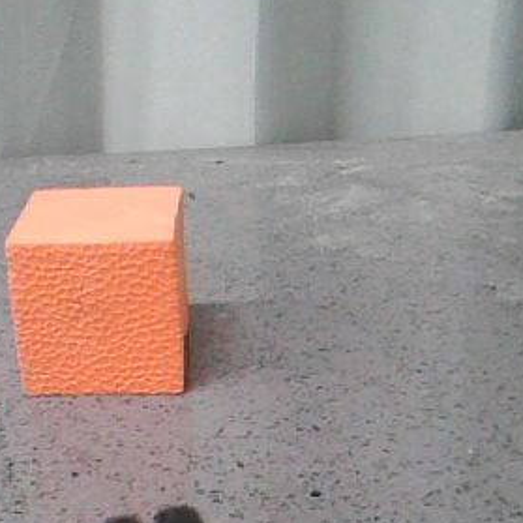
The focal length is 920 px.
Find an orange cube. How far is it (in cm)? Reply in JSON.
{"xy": [98, 289], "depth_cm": 31.9}
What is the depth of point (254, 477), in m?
0.29
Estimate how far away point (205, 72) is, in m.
0.64
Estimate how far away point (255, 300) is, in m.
0.41
